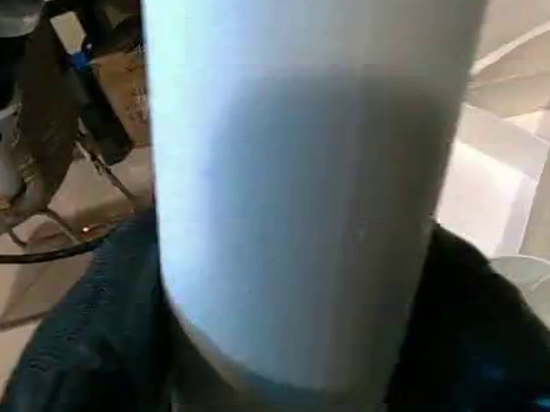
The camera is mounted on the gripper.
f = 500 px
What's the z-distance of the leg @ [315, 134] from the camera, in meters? 0.056 m
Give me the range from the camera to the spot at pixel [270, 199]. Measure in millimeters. 61 mm
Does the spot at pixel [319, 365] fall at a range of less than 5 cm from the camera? no
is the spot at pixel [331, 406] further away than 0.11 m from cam no
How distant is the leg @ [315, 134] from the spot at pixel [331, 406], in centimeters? 4.4 cm
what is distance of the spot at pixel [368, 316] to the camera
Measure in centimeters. 7.0 cm
